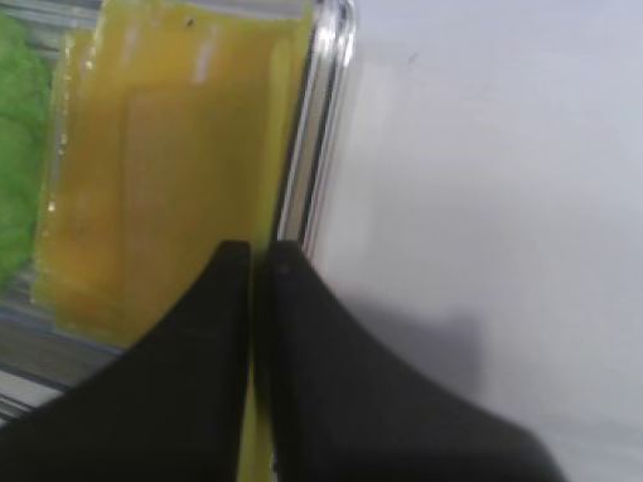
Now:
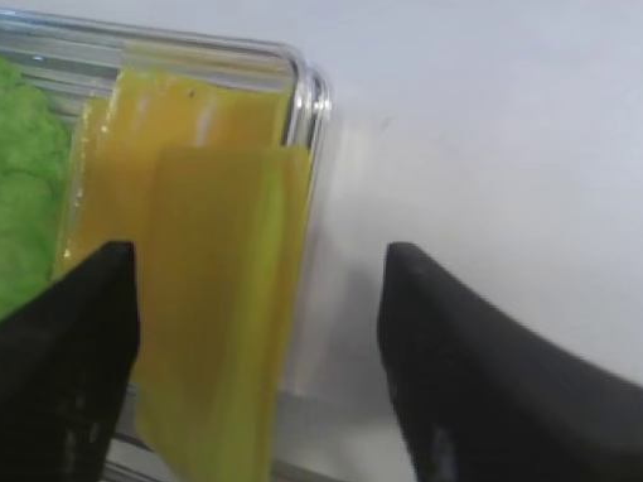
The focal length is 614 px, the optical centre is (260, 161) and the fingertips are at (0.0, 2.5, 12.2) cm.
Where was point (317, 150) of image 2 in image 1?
[340, 88]
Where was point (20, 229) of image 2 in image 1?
out of view
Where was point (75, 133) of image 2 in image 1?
[56, 69]
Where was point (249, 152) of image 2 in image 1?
[254, 92]
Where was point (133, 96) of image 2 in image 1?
[121, 26]
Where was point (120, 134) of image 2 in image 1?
[108, 70]
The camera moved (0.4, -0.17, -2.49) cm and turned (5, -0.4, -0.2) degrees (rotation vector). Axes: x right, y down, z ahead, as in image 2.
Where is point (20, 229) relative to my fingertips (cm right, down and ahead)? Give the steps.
Match in image 1: out of view, so can't triangulate
Depth by eye ≈ 22.0 cm
Right of the camera = (x − centre x) × depth ÷ focal length = (20 − 260) × 22.0 ÷ 614 = -8.6 cm
Down from the camera = (y − centre y) × depth ÷ focal length = (229 − 161) × 22.0 ÷ 614 = 2.4 cm
Offset = (right, down, depth) − fingertips = (-8.6, 2.4, 22.0) − (0.0, 2.5, 12.2) = (-8.6, -0.1, 9.8) cm
Would the fingertips close on that exact spot? no
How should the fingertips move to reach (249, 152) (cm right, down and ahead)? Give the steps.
Match in image 1: (254, 92)
Lens distortion: small, but the parallax is too slight for a reliable depth
Depth by eye ≈ 15.8 cm
Right of the camera = (x − centre x) × depth ÷ focal length = (249 − 260) × 15.8 ÷ 614 = -0.3 cm
Down from the camera = (y − centre y) × depth ÷ focal length = (152 − 161) × 15.8 ÷ 614 = -0.2 cm
Offset = (right, down, depth) − fingertips = (-0.3, -0.2, 15.8) − (0.0, 2.5, 12.2) = (-0.3, -2.7, 3.6) cm
Would the fingertips close on that exact spot? no
